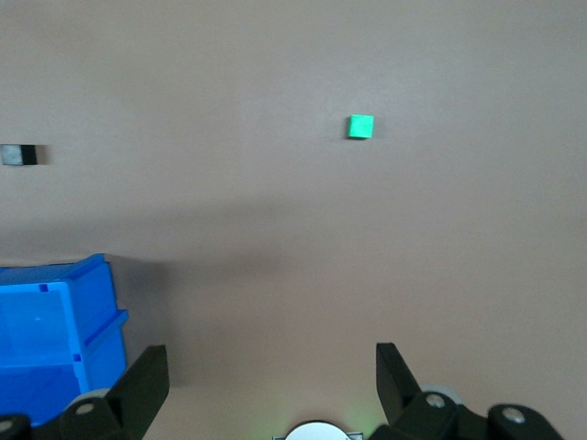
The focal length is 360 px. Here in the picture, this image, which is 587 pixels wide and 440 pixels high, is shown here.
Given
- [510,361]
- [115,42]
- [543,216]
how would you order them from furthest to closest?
1. [510,361]
2. [543,216]
3. [115,42]

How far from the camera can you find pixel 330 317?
0.68 metres

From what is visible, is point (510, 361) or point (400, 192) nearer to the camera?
point (400, 192)

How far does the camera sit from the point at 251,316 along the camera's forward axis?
68.7 centimetres

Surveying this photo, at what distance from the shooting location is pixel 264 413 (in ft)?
2.40

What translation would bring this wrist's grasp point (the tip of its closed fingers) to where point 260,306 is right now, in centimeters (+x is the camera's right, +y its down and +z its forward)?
(-5.6, 10.4, 51.8)

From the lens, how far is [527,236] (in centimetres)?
63.8

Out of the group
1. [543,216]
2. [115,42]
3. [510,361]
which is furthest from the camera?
[510,361]

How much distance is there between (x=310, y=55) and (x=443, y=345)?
0.59 metres

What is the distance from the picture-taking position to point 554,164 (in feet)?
2.00

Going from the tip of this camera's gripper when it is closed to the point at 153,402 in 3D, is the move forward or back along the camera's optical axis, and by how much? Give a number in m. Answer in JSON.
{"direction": "back", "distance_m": 0.029}

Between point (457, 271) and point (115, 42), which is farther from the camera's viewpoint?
point (457, 271)

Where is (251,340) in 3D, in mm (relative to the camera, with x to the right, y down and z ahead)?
(-87, 235, 698)

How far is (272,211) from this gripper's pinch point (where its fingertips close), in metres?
0.49

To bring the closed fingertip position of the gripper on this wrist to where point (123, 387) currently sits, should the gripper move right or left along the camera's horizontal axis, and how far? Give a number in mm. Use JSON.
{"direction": "left", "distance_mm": 46}

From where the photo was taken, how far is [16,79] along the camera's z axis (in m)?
0.61

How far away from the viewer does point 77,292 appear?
560 mm

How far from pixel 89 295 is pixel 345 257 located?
1.466 ft

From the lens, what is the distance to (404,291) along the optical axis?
0.67 meters

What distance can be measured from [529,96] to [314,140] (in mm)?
368

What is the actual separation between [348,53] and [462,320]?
20.85 inches

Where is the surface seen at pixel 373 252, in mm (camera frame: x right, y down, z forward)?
(143, 57, 653)

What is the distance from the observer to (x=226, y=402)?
0.73m

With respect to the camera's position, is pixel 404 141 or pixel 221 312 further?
pixel 221 312

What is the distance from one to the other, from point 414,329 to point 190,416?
49.5cm

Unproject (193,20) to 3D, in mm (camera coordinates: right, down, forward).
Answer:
(-169, -330, 578)

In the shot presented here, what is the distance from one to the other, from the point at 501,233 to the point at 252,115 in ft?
1.61
